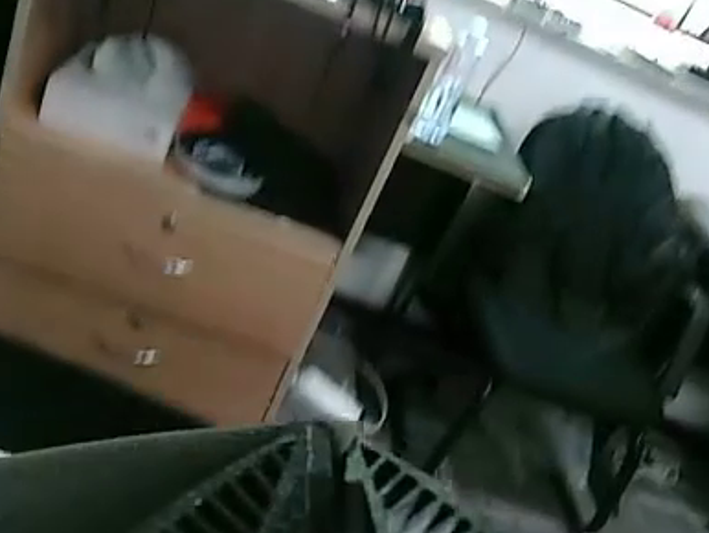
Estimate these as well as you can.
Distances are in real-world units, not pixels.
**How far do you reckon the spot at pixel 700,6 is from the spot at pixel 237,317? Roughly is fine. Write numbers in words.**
One hundred forty-one centimetres

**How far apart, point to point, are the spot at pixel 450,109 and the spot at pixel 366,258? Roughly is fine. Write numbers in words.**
Fifty-two centimetres

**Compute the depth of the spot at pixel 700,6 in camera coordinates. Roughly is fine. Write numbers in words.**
Two hundred five centimetres

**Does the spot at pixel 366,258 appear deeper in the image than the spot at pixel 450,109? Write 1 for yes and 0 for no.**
1

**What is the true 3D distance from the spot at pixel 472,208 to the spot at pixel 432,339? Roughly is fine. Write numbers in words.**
Thirty-nine centimetres

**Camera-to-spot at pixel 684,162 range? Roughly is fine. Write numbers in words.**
Two hundred thirteen centimetres

